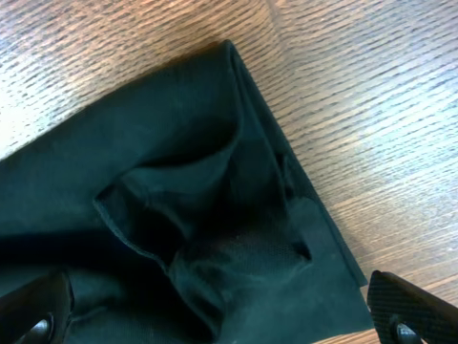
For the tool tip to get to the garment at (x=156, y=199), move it 3.1 centimetres to the left, 0.3 centimetres up and 4.8 centimetres forward.
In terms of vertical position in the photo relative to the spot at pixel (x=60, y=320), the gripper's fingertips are further up.
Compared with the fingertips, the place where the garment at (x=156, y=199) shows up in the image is higher.
